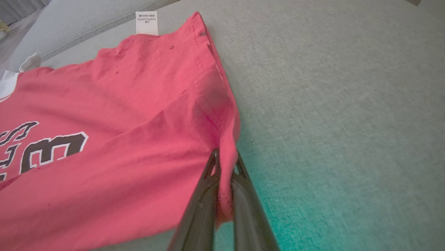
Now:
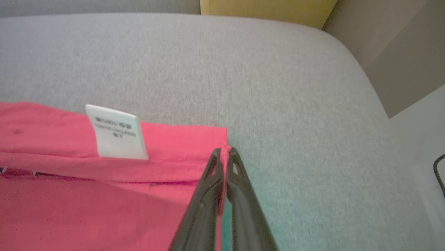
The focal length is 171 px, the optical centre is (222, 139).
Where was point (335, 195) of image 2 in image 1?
[375, 46]
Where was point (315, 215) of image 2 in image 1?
[364, 64]
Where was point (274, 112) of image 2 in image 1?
[282, 14]
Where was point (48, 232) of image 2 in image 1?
[117, 156]
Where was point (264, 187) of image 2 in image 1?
[301, 62]
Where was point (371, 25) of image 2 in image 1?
out of view
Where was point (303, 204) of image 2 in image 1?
[347, 61]
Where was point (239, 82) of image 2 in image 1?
[239, 10]
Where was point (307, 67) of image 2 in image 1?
out of view
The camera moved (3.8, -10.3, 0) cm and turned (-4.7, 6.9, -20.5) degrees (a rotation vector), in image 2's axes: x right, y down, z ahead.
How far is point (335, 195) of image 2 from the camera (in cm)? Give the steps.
In image 1: (375, 46)
Lens distortion: too large to triangulate
Depth by eye ≈ 16.6 cm
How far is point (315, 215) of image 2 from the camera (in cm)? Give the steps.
In image 1: (364, 64)
Lens distortion: too large to triangulate
Depth by eye ≈ 15.6 cm
